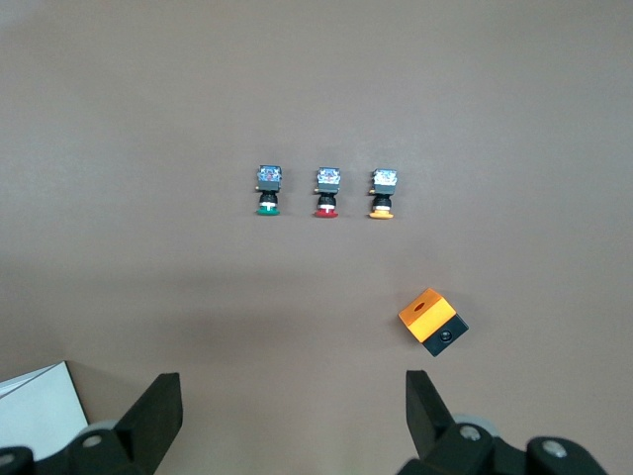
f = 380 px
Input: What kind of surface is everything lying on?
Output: It is a plain, smooth, greyish-beige surface.
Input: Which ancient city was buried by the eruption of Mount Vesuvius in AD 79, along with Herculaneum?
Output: Pompeii
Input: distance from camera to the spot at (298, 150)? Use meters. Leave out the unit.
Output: 0.640
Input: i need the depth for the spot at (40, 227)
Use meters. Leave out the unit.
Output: 0.652
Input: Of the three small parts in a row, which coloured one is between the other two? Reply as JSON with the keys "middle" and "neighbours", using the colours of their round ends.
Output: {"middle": "red", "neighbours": ["green", "yellow"]}
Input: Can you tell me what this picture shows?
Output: A view over a plain greyish surface with three small parts with coloured round ends in a row, an orange-yellow and black block, a white object at the lower left, and black gripper fingers along the bottom edge.
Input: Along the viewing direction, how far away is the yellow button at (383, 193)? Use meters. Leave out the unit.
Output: 0.627
